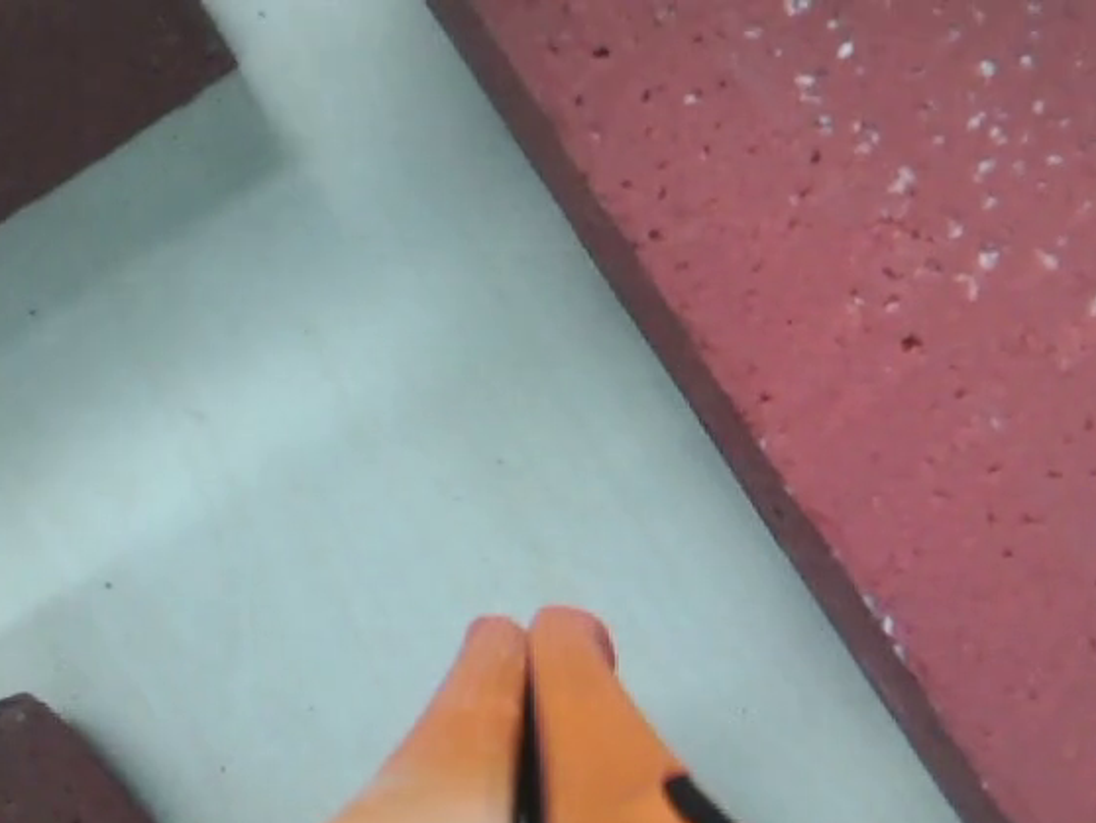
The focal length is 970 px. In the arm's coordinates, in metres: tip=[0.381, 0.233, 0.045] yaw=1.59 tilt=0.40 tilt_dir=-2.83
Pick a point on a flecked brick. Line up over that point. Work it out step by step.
Flecked brick: at (26, 87)
Going straight down, the gripper lands at: (566, 610)
Error right in the picture ≈ -0.088 m
Error up in the picture ≈ 0.088 m
Picture right, in the arm's axes = (cos(yaw), sin(yaw)) = (cos(1.59), sin(1.59)) = (-0.019, 1.000)
Picture up, in the arm's axes = (-sin(yaw), cos(yaw)) = (-1.000, -0.019)
Move = error right * picture right + error up * picture up = -0.088 * (-0.019, 1.000) + 0.088 * (-1.000, -0.019) = (-0.086, -0.090) m
New position = tip + move = (0.381, 0.233) + (-0.086, -0.090) = (0.295, 0.143) m
Length of the move = sqrt((-0.086)^2 + (-0.090)^2) = 0.124 m
Already lined up (within 0.02 m)? 0.124 >= 0.02, so no
